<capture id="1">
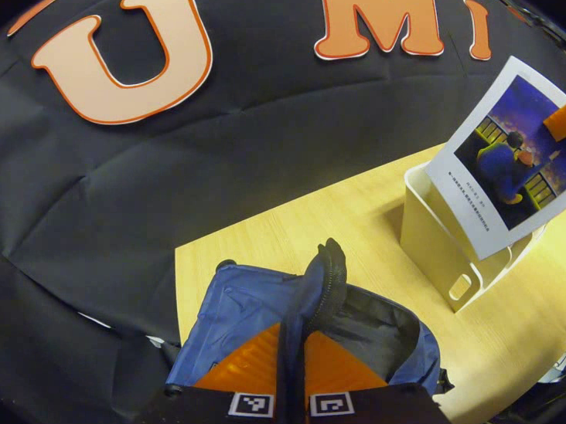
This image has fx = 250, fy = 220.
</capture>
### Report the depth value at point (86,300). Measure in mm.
442

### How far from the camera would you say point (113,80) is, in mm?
281

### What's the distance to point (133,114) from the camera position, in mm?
348

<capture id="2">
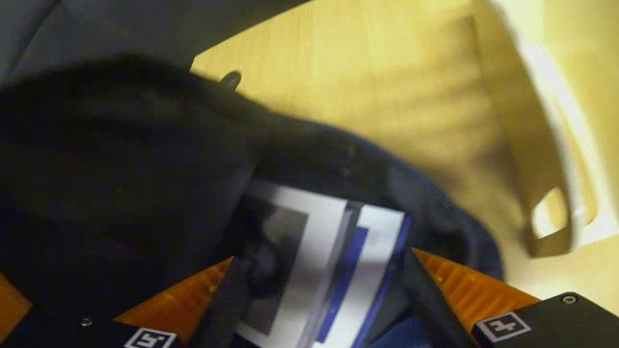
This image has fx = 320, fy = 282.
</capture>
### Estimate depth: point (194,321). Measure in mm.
93

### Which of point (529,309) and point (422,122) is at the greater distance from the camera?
point (422,122)

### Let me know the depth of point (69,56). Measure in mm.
359

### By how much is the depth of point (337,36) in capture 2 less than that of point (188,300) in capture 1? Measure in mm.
115

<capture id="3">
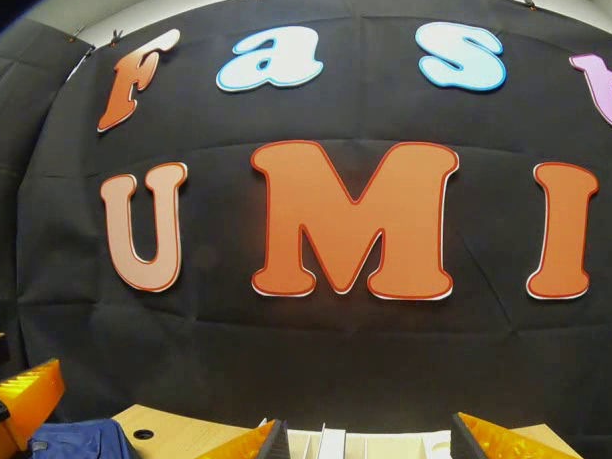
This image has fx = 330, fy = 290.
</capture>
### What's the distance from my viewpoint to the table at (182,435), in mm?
575

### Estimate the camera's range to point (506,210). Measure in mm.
511

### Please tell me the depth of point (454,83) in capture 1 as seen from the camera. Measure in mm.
490

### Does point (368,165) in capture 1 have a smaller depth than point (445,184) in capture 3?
no

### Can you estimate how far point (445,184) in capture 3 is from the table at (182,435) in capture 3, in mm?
839

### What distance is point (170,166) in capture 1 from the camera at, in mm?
459

